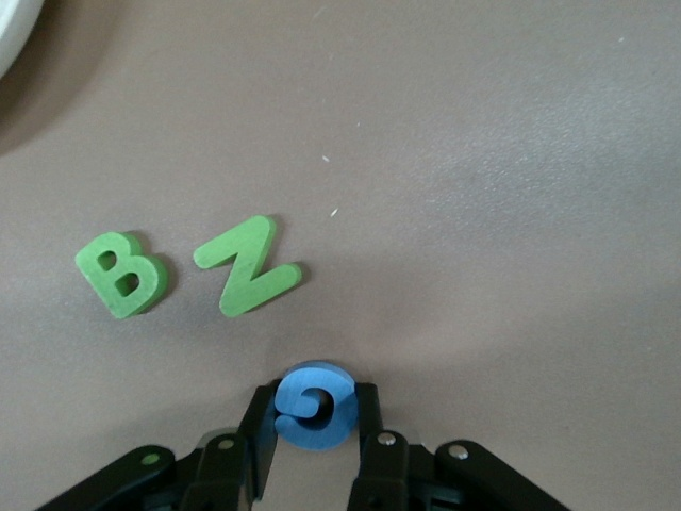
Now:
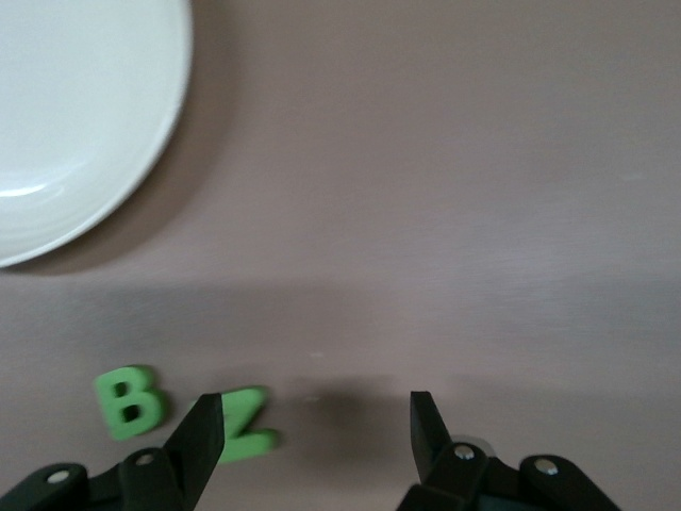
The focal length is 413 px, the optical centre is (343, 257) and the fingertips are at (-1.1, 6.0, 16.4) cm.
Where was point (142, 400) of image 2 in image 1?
[134, 267]
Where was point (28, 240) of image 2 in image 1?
out of view
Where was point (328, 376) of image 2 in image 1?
[346, 179]
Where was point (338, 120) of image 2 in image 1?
out of view
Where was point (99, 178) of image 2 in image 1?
out of view
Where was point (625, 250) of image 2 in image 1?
out of view
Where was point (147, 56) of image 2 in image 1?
out of view
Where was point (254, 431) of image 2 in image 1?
[276, 266]
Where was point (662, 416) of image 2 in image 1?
out of view
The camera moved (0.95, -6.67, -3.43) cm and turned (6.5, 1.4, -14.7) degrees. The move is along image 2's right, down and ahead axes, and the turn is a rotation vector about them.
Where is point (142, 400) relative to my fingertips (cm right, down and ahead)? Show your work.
In image 1: (134, 267)
Lens distortion: small
Without the rotation = (134, 267) rotated by (-6.5, -1.4, 14.7) degrees = (119, 258)
Parallax in y = 258 - 400 = -142 px
Pixels from centre = 258 - 257 = 1 px
Depth = (focal length * move down - pixels from centre * move ahead) / parallax = (413 * (-6.67) - 1 * (-3.43)) / (-142) = (-2754.71 - (-3.43)) / (-142) = -2751.28 / (-142) = 19.4 cm
Right of the camera = (x - centre x) * depth / focal length = (142 - 343) * 19.4 / 413 = -9.4 cm
Down from the camera = (y - centre y) * depth / focal length = (400 - 257) * 19.4 / 413 = 6.7 cm
Offset = (right, down, depth) - fingertips = (-9.4, 6.7, 19.4) - (-1.1, 6.0, 16.4) = (-8.3, 0.7, 3.0) cm
Between the fingers? no
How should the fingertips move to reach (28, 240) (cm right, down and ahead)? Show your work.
In image 1: out of view, so can't triangulate
Estimated depth ≈ 19.1 cm
Right of the camera ≈ -14.8 cm
Down from the camera ≈ -0.8 cm
Offset = (right, down, depth) - fingertips = (-14.8, -0.8, 19.1) - (-1.1, 6.0, 16.4) = (-13.7, -6.8, 2.7) cm
Between the fingers? no
